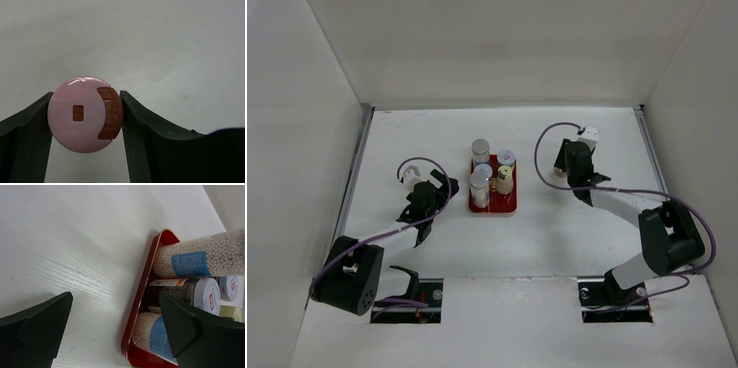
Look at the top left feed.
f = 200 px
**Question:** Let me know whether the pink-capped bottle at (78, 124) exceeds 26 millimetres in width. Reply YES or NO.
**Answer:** YES

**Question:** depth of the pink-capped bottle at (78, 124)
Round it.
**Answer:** Roughly 11 centimetres.

